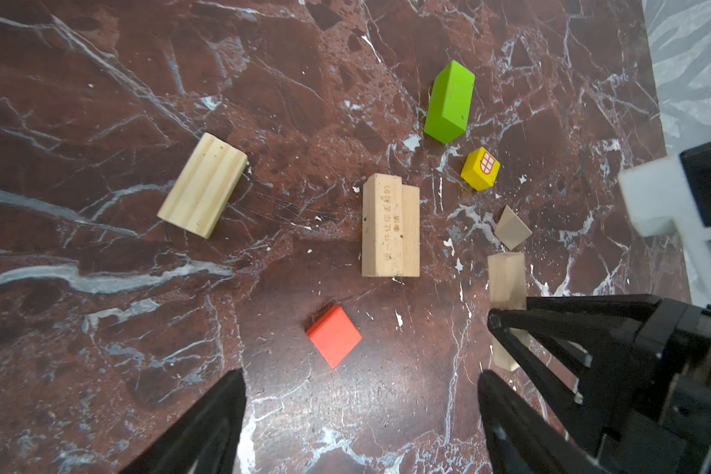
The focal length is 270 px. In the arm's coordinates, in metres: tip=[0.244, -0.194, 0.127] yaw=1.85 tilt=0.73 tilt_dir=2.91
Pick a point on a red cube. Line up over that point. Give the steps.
Red cube: at (335, 337)
Where the gripper would land: (297, 331)
Error right in the picture ~ 0.025 m
Error up in the picture ~ -0.003 m
Picture right, in the arm's axes = (cos(yaw), sin(yaw)) = (cos(1.85), sin(1.85)) = (-0.276, 0.961)
Picture up, in the arm's axes = (-sin(yaw), cos(yaw)) = (-0.961, -0.276)
Move = error right * picture right + error up * picture up = 0.025 * (-0.276, 0.961) + (-0.003) * (-0.961, -0.276) = (-0.004, 0.025) m
Goal = tip + move = (0.244, -0.194) + (-0.004, 0.025) = (0.240, -0.169) m
Distance to move = sqrt((-0.004)**2 + 0.025**2) = 0.025 m
Already lined up (within 0.02 m)? 0.025 >= 0.02, so no
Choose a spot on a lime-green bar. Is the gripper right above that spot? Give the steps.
Lime-green bar: at (443, 127)
Where the gripper would land: (297, 331)
Error right in the picture ~ 0.128 m
Error up in the picture ~ 0.171 m
Picture right, in the arm's axes = (cos(yaw), sin(yaw)) = (cos(1.85), sin(1.85)) = (-0.276, 0.961)
Picture up, in the arm's axes = (-sin(yaw), cos(yaw)) = (-0.961, -0.276)
Move = error right * picture right + error up * picture up = 0.128 * (-0.276, 0.961) + 0.171 * (-0.961, -0.276) = (-0.200, 0.076) m
Goal = tip + move = (0.244, -0.194) + (-0.200, 0.076) = (0.044, -0.118) m
Distance to move = sqrt((-0.200)**2 + 0.076**2) = 0.214 m
Lined up (within 0.02 m)? 0.214 >= 0.02, so no
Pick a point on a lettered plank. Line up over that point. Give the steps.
Lettered plank: at (192, 208)
Where the gripper would land: (297, 331)
Error right in the picture ~ -0.072 m
Error up in the picture ~ 0.079 m
Picture right, in the arm's axes = (cos(yaw), sin(yaw)) = (cos(1.85), sin(1.85)) = (-0.276, 0.961)
Picture up, in the arm's axes = (-sin(yaw), cos(yaw)) = (-0.961, -0.276)
Move = error right * picture right + error up * picture up = -0.072 * (-0.276, 0.961) + 0.079 * (-0.961, -0.276) = (-0.056, -0.091) m
Goal = tip + move = (0.244, -0.194) + (-0.056, -0.091) = (0.188, -0.285) m
Distance to move = sqrt((-0.056)**2 + (-0.091)**2) = 0.107 m
Already lined up (within 0.02 m)? 0.107 >= 0.02, so no
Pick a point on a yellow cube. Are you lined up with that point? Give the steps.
Yellow cube: at (481, 167)
Where the gripper would land: (297, 331)
Error right in the picture ~ 0.173 m
Error up in the picture ~ 0.141 m
Picture right, in the arm's axes = (cos(yaw), sin(yaw)) = (cos(1.85), sin(1.85)) = (-0.276, 0.961)
Picture up, in the arm's axes = (-sin(yaw), cos(yaw)) = (-0.961, -0.276)
Move = error right * picture right + error up * picture up = 0.173 * (-0.276, 0.961) + 0.141 * (-0.961, -0.276) = (-0.183, 0.127) m
Goal = tip + move = (0.244, -0.194) + (-0.183, 0.127) = (0.061, -0.067) m
Distance to move = sqrt((-0.183)**2 + 0.127**2) = 0.223 m
Lined up (within 0.02 m)? 0.223 >= 0.02, so no
